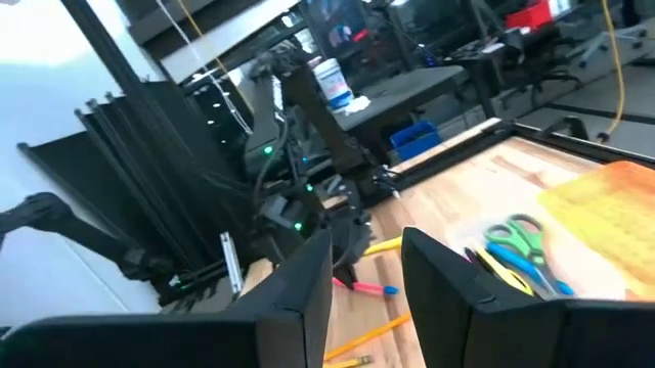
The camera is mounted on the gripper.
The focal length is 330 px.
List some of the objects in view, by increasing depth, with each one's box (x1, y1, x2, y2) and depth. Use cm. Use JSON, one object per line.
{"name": "orange plastic tray", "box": [537, 162, 655, 300], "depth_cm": 43.0}
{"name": "blue scissors", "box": [484, 214, 575, 296], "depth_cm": 43.7}
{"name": "orange pencil", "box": [324, 313, 411, 360], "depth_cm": 44.3}
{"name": "red plastic bin", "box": [506, 0, 553, 32], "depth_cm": 213.5}
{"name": "black office chair", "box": [500, 22, 583, 109], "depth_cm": 324.9}
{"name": "blue plastic bin", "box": [390, 121, 442, 160], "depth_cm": 330.7}

